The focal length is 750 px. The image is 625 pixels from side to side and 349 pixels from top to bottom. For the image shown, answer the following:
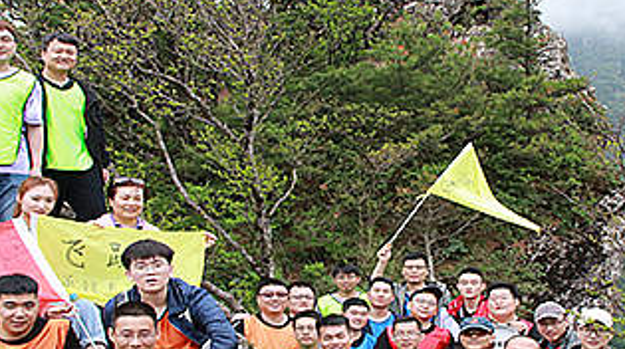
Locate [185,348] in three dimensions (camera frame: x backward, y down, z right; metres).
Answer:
(-5.24, 1.22, -0.88)

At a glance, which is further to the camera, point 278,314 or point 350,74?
point 350,74

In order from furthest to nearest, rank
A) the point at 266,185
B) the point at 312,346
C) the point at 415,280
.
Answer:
the point at 266,185 > the point at 415,280 > the point at 312,346

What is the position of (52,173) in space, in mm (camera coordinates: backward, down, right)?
(-6958, 7, -2307)

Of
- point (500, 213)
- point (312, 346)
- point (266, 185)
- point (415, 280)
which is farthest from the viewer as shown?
point (266, 185)

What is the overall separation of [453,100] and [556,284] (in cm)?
447

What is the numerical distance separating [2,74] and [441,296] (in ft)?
14.7

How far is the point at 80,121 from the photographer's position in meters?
6.92

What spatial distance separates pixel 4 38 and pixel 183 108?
8763 millimetres

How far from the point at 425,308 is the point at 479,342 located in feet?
3.21

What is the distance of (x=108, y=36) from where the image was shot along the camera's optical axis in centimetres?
1512

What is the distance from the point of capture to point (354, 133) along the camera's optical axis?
1568 cm

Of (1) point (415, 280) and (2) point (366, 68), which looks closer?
(1) point (415, 280)

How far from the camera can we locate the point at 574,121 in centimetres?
1650

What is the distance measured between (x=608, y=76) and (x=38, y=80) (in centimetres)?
5836

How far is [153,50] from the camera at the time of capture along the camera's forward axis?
1538cm

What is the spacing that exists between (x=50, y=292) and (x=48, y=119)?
1.99 metres

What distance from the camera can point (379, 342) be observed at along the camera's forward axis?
633cm

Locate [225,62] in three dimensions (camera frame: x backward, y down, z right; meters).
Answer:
(-14.77, -2.12, -1.63)

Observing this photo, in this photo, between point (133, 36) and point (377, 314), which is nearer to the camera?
point (377, 314)

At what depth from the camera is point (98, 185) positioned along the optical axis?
23.4ft

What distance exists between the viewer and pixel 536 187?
15.7 meters

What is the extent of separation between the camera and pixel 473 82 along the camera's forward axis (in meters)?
16.4
